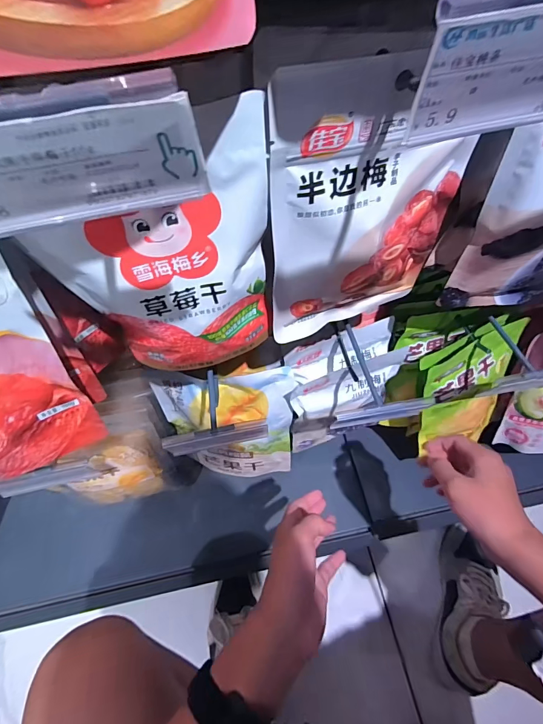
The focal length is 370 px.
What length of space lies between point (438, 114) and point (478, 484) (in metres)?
0.321

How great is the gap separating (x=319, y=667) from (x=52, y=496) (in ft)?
1.873

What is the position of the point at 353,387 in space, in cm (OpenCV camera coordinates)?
(11.0, 3.3, 50.0)

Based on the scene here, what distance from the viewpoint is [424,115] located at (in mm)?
127

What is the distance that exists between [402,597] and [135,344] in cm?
72.5

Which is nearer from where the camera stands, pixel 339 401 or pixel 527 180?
pixel 527 180

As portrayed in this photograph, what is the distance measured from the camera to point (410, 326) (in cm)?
48.0

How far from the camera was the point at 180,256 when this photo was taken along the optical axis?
0.814ft

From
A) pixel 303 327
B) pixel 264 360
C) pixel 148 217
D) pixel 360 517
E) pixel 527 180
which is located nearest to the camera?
pixel 148 217

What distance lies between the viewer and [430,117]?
0.129 metres

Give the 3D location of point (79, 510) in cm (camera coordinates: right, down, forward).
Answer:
(-33.2, 25.5, 64.3)

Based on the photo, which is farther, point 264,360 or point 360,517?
point 360,517

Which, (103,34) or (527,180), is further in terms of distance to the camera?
(527,180)

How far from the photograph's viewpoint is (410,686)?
0.660m

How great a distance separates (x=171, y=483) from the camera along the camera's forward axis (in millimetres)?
646

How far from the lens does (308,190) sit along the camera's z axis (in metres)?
0.235

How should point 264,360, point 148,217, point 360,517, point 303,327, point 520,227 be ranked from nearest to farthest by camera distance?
point 148,217
point 520,227
point 303,327
point 264,360
point 360,517

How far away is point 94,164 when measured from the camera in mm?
118

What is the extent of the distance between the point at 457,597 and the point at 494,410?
341 mm

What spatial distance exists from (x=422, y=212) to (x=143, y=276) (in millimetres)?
219

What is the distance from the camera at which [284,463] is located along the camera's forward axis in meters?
0.618

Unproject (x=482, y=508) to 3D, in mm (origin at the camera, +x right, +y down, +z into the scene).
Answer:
(189, 130, 334)

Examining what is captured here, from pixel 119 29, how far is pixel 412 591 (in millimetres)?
892
